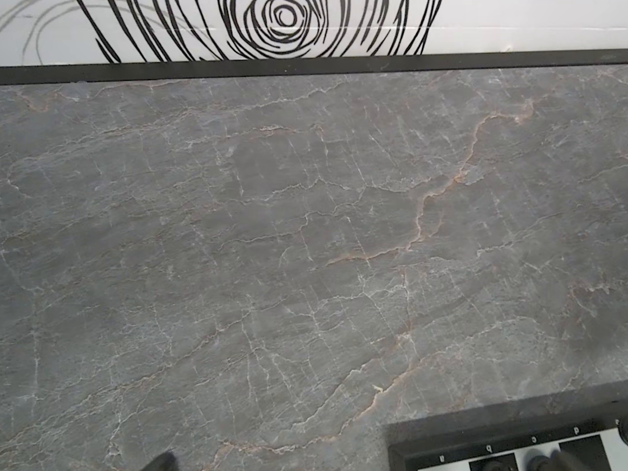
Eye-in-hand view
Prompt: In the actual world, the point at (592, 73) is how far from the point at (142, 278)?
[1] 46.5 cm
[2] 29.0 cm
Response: 1

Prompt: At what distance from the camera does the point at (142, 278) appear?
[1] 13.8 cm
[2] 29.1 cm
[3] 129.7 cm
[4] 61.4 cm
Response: 2

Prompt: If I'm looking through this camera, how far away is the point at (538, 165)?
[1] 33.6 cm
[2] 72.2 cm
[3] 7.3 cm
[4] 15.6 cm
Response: 1

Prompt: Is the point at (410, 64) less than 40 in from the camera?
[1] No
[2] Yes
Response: 2

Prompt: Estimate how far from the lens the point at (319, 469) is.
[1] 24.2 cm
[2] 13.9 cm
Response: 1

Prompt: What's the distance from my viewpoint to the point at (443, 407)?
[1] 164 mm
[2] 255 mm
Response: 2

